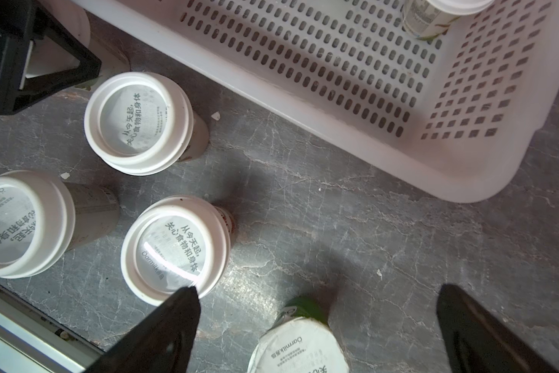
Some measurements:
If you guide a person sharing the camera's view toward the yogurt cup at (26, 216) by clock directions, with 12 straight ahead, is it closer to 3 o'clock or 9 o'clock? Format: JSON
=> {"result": "9 o'clock"}
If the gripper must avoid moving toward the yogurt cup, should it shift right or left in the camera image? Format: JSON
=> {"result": "right"}
